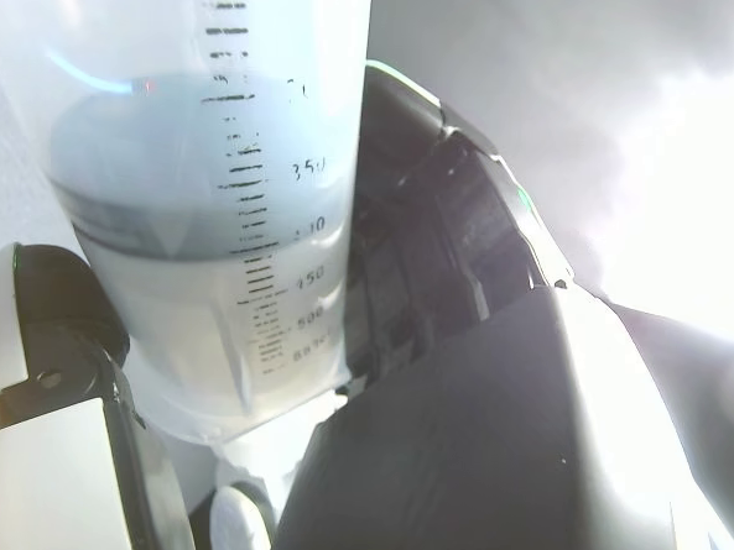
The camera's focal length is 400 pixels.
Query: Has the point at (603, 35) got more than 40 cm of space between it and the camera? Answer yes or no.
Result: No.
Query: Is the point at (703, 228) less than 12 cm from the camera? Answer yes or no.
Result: No.
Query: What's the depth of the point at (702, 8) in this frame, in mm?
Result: Depth: 222 mm.
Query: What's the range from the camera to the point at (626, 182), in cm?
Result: Roughly 29 cm.
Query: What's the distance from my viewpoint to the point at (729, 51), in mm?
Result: It's 226 mm away.
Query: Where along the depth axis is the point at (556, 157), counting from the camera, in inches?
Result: Estimated at 12 in.
